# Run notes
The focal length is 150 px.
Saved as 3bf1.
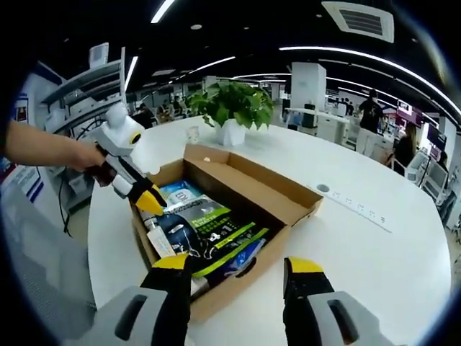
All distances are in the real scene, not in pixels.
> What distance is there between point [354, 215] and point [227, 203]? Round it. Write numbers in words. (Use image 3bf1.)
Thirty-one centimetres.
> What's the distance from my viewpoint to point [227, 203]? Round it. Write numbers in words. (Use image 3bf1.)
Twenty-six centimetres.
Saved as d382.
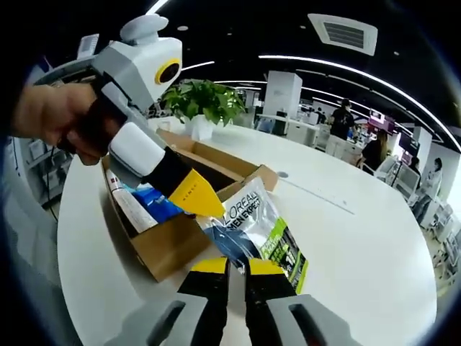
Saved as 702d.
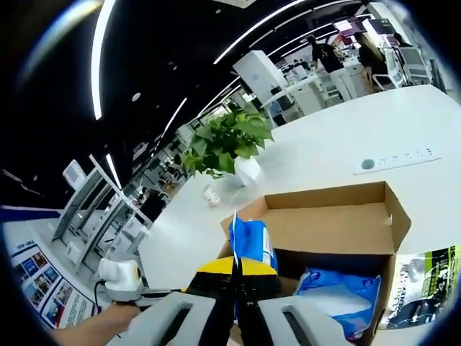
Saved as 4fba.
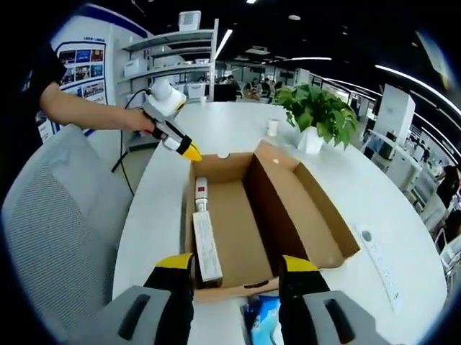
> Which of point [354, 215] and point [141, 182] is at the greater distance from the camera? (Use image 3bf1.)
Point [354, 215].
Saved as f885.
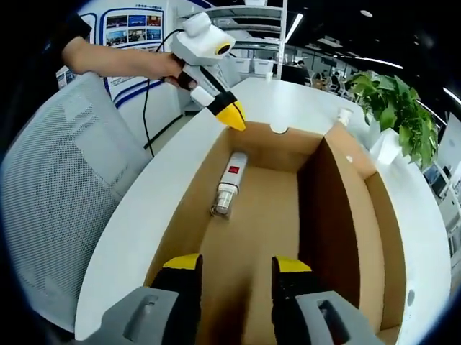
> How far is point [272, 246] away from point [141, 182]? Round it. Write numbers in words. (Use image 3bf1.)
Twenty-four centimetres.
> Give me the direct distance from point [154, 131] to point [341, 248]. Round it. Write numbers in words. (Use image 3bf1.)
One hundred forty-eight centimetres.
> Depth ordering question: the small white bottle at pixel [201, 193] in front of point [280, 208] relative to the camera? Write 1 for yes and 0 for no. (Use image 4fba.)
0
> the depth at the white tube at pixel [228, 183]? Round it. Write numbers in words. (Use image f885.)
Twenty-one centimetres.
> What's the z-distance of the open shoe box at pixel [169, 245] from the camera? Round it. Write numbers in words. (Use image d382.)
Fourteen centimetres.
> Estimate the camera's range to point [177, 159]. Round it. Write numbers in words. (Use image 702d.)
Five hundred seventy centimetres.
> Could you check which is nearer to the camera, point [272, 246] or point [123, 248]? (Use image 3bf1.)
Point [272, 246].
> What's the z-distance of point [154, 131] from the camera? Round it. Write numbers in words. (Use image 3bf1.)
One hundred eighteen centimetres.
